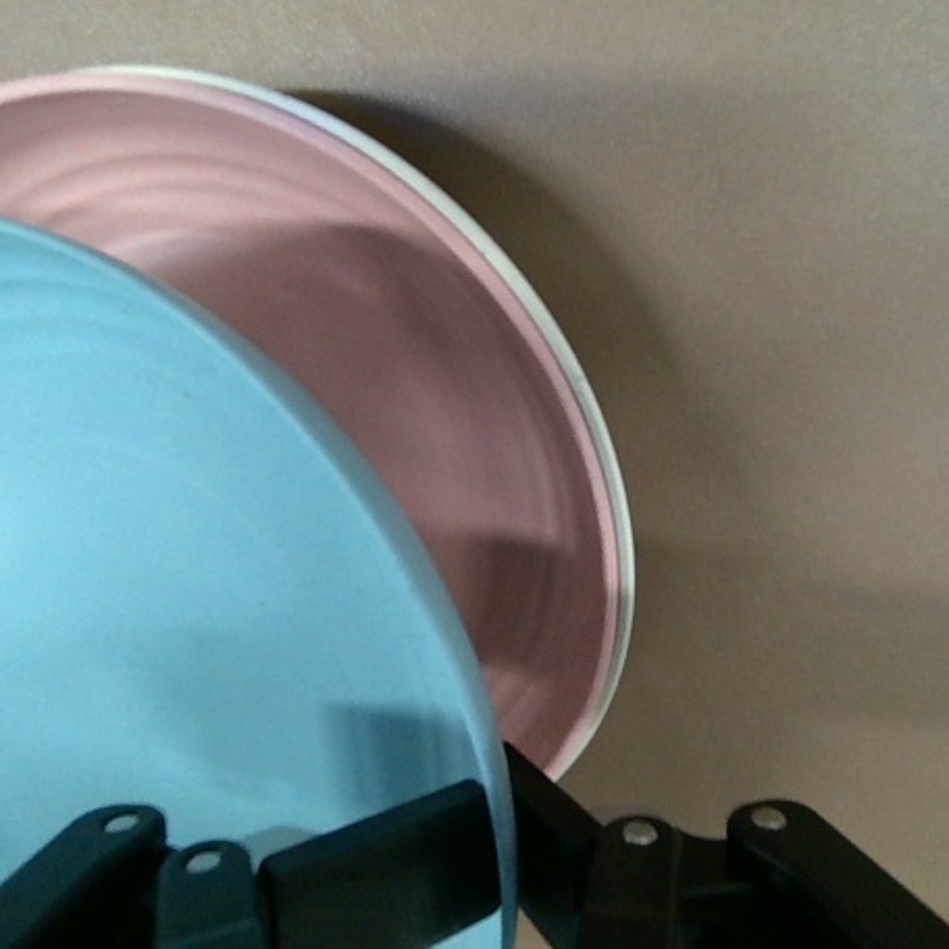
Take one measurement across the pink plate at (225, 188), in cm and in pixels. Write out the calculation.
True size ~ 15.0 cm
Edge pixels: (26, 79), (631, 601)
Size in pixels = sqrt((631 - 26)**2 + (601 - 79)**2) = 799 px
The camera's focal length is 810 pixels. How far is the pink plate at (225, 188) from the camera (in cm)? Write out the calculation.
Depth = focal length * true size / size in pixels = 810 * 15.0 / 799 = 15.2 cm
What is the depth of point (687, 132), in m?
0.15
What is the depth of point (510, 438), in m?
0.17
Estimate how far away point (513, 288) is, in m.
0.15
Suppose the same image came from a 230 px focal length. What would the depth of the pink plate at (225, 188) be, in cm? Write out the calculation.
Depth = focal length * true size / size in pixels = 230 * 15.0 / 799 = 4.3 cm
